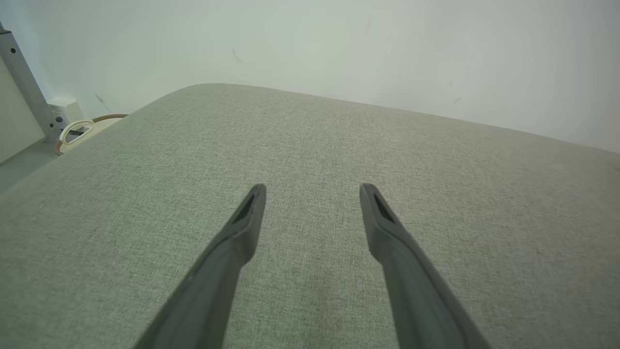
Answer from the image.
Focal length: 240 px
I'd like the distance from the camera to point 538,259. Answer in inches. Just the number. 7.1
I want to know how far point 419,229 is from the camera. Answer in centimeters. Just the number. 19.2
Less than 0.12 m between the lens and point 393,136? No
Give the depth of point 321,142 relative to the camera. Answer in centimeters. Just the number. 27.6
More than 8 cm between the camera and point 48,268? Yes
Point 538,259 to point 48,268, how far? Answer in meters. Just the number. 0.364
